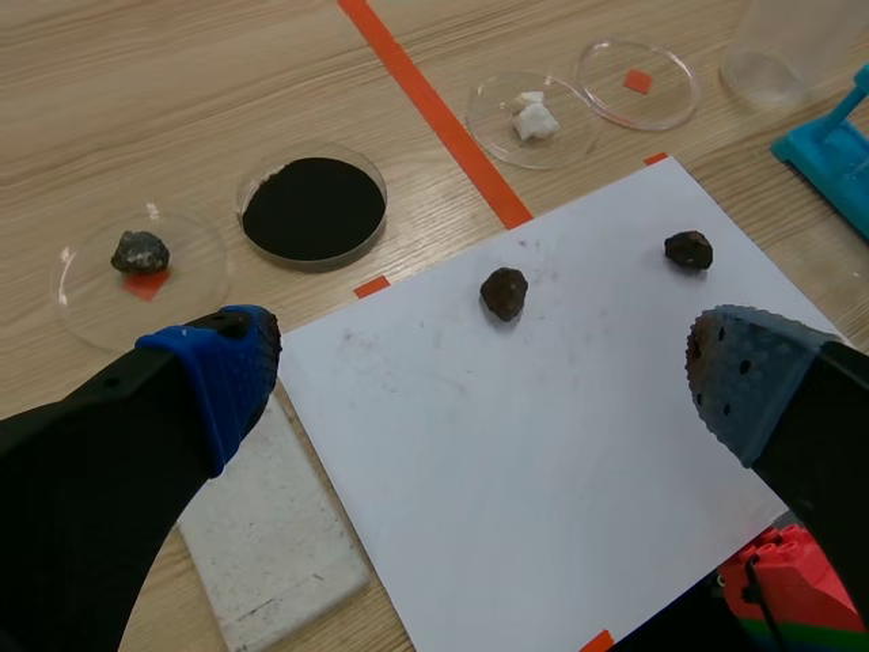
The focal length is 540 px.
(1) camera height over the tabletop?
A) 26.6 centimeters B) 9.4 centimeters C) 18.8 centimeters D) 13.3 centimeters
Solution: A
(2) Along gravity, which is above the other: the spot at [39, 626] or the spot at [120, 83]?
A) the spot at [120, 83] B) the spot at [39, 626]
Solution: B
